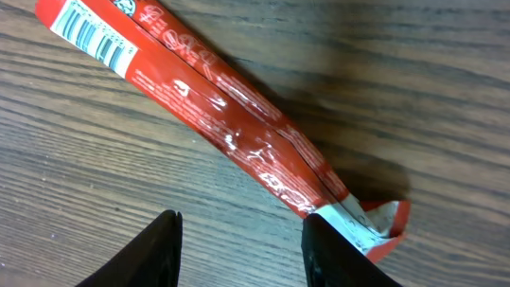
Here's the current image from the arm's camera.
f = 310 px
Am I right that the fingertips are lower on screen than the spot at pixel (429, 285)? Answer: no
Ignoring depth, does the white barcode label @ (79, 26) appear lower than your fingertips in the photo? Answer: no
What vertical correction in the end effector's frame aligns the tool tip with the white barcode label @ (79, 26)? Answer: up 0.055 metres
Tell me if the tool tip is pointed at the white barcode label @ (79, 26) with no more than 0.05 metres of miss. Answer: no
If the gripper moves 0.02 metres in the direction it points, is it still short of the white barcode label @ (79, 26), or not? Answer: yes
